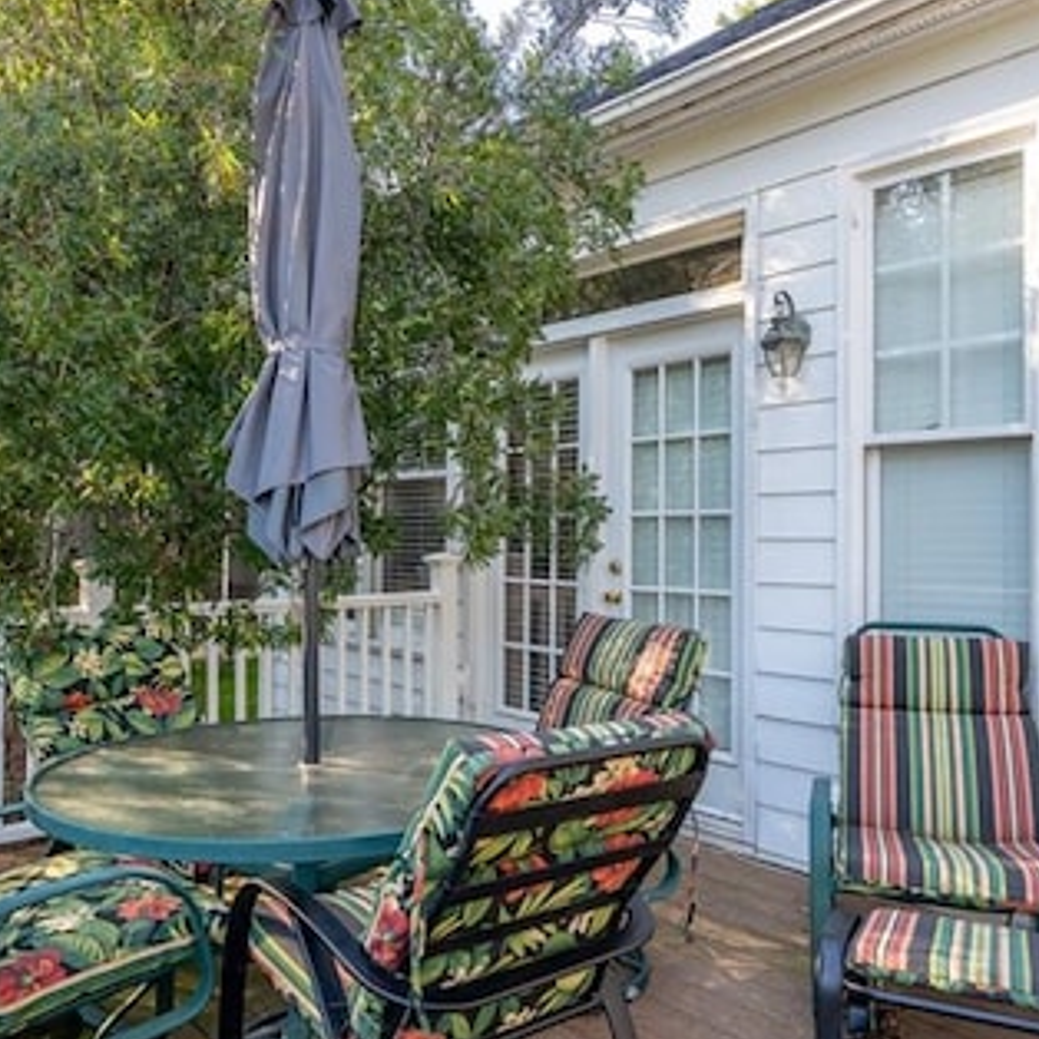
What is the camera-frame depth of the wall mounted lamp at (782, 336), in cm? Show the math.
Edge pixels: (795, 301), (770, 376)
True size across the view ≈ 31.3 cm
Apparent size = sqrt((795 - 770)^2 + (376 - 301)^2) = 79 px
Focal length ≈ 1080 px
Distance = focal length * true size / apparent size = 1080 * 31.3 / 79 = 427.9 cm
